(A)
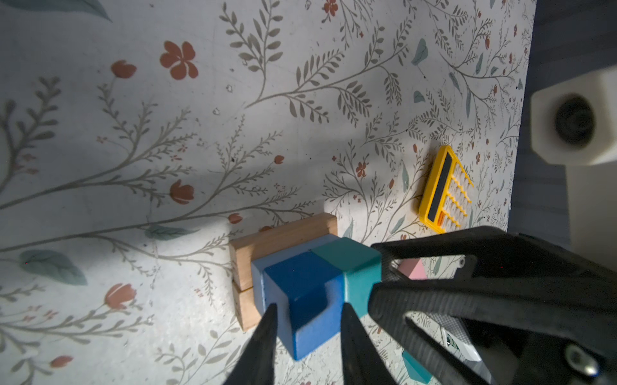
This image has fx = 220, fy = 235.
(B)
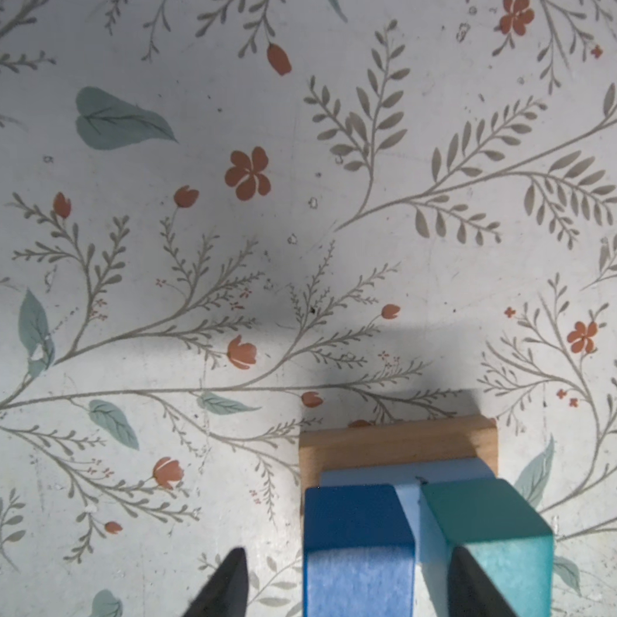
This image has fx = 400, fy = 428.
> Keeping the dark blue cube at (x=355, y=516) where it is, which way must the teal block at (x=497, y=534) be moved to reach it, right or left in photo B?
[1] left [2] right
1
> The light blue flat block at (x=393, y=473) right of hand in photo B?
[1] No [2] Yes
2
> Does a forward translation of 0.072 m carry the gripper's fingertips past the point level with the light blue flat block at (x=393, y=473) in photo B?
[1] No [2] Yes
2
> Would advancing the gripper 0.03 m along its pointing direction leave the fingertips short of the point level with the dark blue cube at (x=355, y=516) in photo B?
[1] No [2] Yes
1
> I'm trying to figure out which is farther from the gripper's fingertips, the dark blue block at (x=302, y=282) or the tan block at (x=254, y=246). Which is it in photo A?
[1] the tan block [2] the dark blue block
1
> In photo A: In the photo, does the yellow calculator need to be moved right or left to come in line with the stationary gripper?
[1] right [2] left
2
